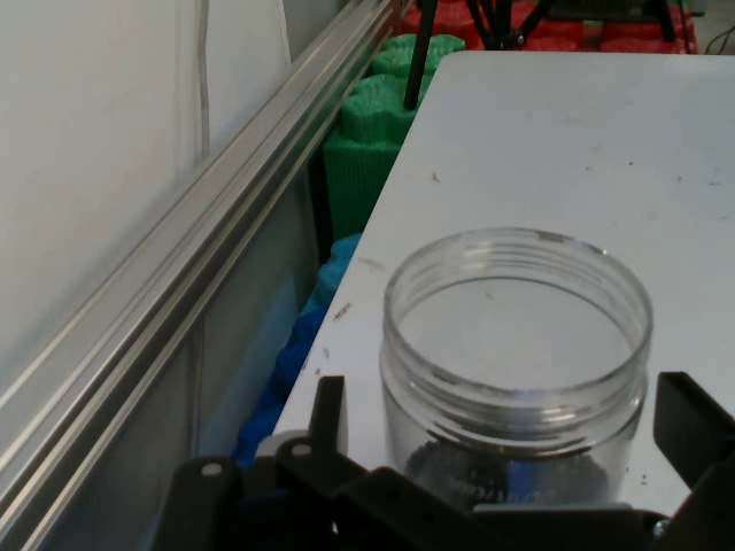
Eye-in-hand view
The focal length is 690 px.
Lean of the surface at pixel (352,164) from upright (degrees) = 0
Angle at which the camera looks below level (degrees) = 37
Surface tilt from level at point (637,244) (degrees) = 0
